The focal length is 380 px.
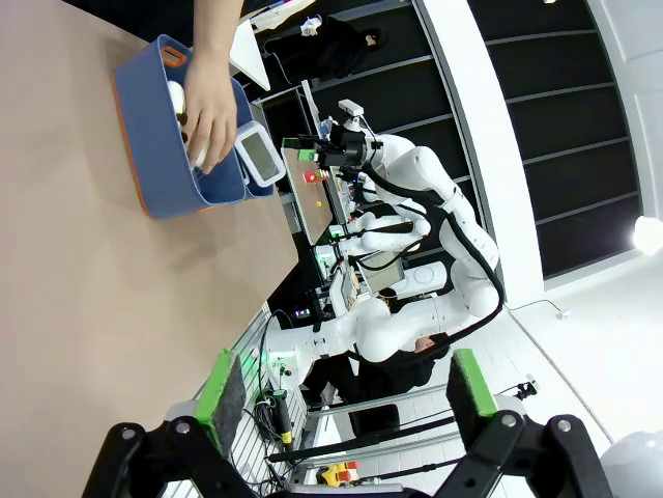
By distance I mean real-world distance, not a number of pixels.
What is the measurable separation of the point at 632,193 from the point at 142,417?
5586 mm

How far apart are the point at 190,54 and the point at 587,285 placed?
500.9 centimetres

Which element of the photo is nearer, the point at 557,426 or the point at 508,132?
the point at 557,426

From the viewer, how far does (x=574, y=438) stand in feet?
0.252

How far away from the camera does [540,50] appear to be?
11.397 feet

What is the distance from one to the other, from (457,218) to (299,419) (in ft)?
2.796

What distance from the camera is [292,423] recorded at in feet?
3.695

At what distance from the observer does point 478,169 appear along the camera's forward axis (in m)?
4.024

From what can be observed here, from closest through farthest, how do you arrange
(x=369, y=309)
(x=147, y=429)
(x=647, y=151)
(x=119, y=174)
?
(x=147, y=429) < (x=119, y=174) < (x=369, y=309) < (x=647, y=151)

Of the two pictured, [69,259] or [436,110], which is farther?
[436,110]

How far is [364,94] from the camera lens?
4011 millimetres

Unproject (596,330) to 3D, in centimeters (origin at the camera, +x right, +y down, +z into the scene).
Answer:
(283.4, 80.6, 324.3)

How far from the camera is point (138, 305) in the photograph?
0.431 m

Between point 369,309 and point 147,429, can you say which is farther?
point 369,309

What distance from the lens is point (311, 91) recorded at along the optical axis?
405.6 centimetres

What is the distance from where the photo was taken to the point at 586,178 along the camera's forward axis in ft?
12.693

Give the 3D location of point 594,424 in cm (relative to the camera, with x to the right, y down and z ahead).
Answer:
(212.2, 136.6, 226.7)

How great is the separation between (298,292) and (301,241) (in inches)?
11.93

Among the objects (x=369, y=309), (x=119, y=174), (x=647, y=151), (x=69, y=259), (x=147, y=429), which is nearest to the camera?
(x=69, y=259)

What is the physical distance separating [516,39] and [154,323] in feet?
15.169

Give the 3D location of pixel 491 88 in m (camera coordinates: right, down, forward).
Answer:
(1.826, -1.871, 3.696)

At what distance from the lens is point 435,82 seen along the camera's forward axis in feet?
12.688

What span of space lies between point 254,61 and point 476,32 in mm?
3310
